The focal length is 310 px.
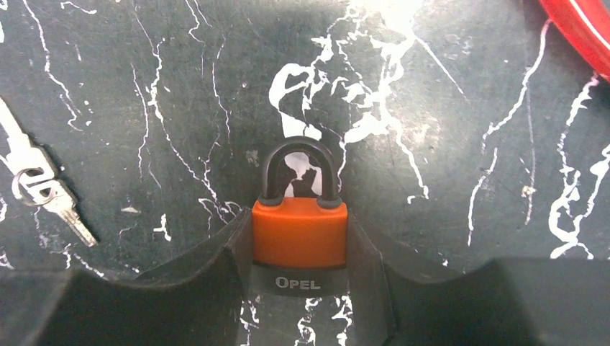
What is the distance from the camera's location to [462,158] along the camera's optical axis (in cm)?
14.3

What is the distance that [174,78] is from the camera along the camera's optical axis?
130 mm

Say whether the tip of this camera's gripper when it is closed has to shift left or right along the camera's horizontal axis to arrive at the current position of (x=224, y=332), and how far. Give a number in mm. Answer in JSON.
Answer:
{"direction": "left", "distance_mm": 21}

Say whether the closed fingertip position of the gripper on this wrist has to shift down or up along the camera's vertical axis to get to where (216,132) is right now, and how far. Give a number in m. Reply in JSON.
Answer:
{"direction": "up", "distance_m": 0.038}

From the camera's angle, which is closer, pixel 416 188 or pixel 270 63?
pixel 270 63

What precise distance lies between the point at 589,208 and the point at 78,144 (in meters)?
0.248

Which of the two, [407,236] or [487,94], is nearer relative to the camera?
[487,94]

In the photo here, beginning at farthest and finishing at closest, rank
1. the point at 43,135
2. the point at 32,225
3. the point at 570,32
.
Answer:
the point at 32,225 > the point at 43,135 > the point at 570,32

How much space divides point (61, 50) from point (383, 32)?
0.427 feet

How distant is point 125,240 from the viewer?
166mm

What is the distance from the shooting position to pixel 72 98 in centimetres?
13.4

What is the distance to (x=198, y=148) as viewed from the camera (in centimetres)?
14.3

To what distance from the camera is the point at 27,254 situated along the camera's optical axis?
17.1 centimetres

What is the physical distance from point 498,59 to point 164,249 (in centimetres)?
18.2

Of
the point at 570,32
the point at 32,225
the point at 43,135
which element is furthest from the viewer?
the point at 32,225

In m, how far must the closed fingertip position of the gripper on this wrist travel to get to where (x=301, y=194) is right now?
0.010

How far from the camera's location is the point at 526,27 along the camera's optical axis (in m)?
0.120

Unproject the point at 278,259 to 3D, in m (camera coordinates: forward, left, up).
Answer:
(0.135, 0.012, -0.036)

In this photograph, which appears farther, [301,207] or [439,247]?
[439,247]

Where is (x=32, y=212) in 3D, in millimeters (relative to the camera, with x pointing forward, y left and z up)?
(159, 141, -19)

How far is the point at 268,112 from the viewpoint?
135 mm

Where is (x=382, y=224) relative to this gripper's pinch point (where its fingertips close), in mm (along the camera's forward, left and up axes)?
(9, -41, -6)

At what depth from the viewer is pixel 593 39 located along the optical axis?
0.366 feet

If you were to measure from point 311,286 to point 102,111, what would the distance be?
12.0cm

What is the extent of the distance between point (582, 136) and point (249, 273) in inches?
6.19

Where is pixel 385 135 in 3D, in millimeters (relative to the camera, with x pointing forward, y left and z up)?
(139, -36, 18)

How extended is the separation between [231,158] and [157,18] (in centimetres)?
6.3
